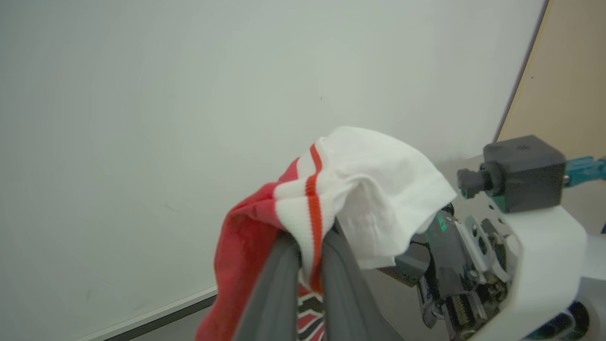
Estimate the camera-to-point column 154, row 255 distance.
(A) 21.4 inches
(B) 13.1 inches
A
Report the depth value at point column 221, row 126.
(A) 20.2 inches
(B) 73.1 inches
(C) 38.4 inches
A
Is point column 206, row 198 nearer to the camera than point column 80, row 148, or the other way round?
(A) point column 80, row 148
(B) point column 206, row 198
A
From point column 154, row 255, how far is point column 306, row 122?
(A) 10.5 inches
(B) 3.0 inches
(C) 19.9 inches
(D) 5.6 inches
C
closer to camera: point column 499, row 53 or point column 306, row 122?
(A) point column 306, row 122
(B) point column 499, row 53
A
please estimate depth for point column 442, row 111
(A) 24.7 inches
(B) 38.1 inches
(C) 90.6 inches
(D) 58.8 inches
B
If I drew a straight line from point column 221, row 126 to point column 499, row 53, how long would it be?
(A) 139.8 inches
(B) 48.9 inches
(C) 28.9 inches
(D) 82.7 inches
B
